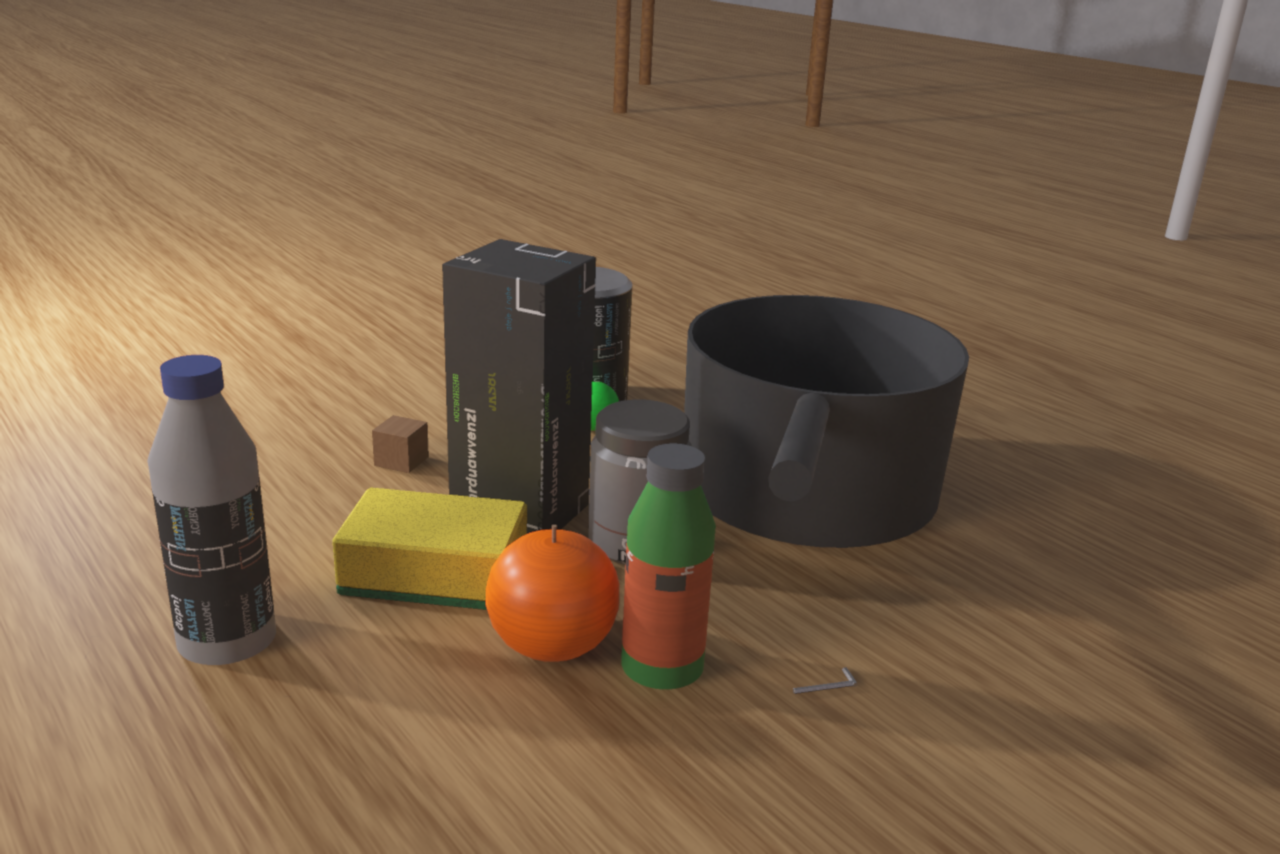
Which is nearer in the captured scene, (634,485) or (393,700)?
(393,700)

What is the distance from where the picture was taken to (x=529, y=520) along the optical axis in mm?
758

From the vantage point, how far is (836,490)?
760mm

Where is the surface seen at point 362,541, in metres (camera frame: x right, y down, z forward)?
(-0.167, 0.069, 0.684)

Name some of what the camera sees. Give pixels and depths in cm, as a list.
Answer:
- bottle (210, 518): 59.7 cm
- block (400, 443): 84.1 cm

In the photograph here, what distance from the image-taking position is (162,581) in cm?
70.7

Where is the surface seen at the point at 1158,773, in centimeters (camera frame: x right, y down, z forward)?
(26.9, 17.9, 59.0)

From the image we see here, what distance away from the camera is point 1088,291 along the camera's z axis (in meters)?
1.333

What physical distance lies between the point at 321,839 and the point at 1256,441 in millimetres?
827

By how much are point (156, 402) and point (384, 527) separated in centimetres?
35.3

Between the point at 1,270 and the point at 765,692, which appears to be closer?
the point at 765,692

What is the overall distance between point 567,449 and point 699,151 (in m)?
1.293

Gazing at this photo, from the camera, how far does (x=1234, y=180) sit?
6.355 feet

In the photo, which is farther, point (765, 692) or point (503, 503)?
point (503, 503)

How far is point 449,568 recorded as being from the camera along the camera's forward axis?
0.683m

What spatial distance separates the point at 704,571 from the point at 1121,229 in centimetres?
123.4

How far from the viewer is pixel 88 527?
2.493 feet

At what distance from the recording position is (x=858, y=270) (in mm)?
1367
